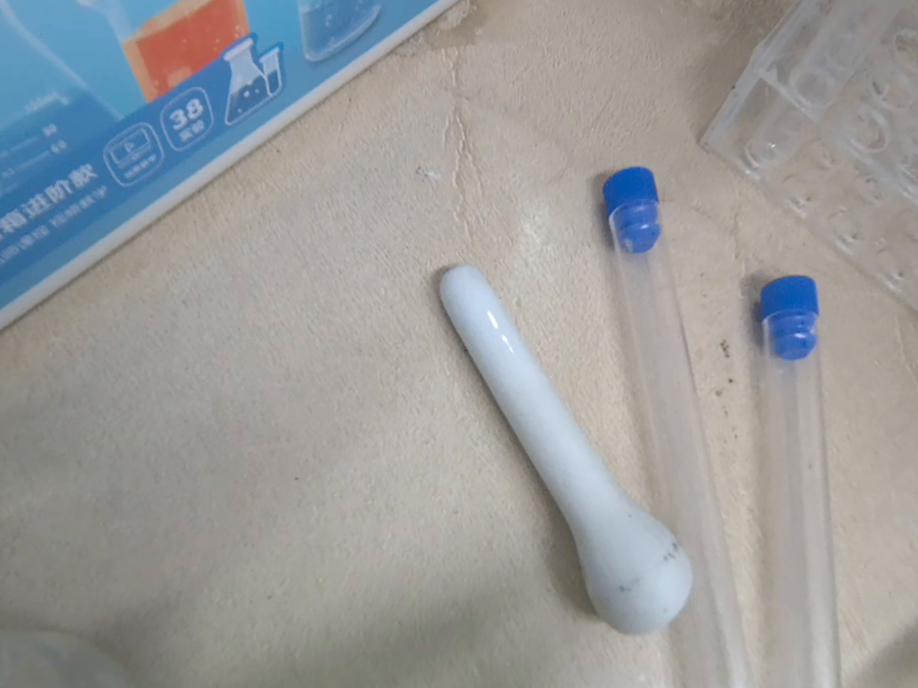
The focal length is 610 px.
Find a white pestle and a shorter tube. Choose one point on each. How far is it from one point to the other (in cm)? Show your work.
White pestle: pixel (561, 455), depth ≈ 15.4 cm
Shorter tube: pixel (798, 522), depth ≈ 16.6 cm
Difference across the image ≈ 6.8 cm
Depth difference = 16.6 - 15.4 = 1.2 cm
Straight-line distance = sqrt(difference across the image^2 + depth difference^2) = sqrt(6.8^2 + 1.2^2) = 6.9 cm
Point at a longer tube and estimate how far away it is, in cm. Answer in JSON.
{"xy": [680, 485], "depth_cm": 16.6}
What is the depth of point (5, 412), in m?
0.141
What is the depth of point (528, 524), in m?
0.157
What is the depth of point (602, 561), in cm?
14.3
